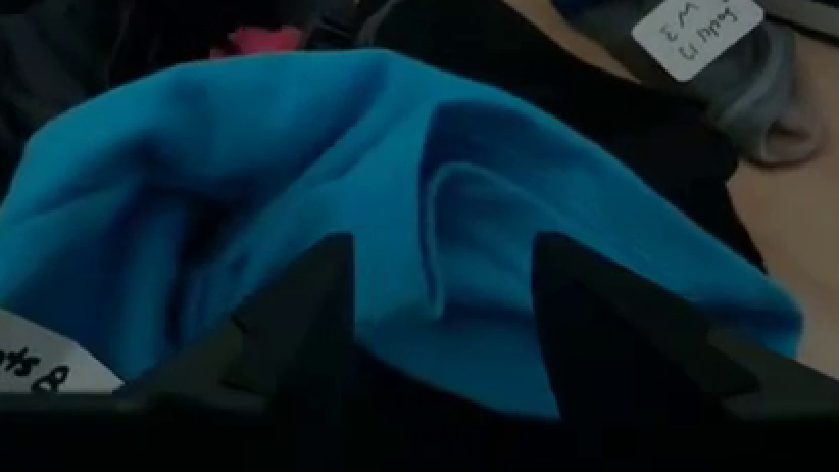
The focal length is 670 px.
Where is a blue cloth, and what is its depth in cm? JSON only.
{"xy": [321, 142], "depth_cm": 16.3}
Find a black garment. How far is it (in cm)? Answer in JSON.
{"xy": [429, 17], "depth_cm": 23.8}
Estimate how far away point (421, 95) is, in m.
0.154
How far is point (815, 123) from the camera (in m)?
0.295
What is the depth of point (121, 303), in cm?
16.2
